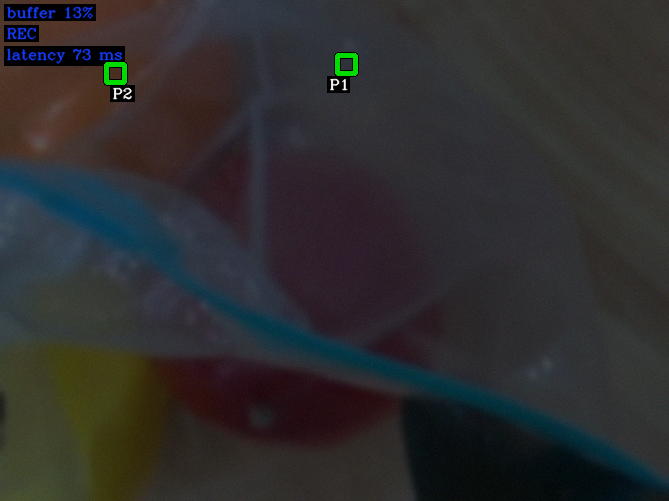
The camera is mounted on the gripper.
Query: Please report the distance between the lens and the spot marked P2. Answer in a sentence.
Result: The z-distance from the camera to the spot marked P2 is 7.0 inches.
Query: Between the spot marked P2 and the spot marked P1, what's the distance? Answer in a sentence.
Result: A string stretched from the spot marked P2 to the spot marked P1 would measure 3.0 inches.
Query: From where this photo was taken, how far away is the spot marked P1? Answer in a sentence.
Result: The spot marked P1 appears at a camera distance of 9.0 inches.
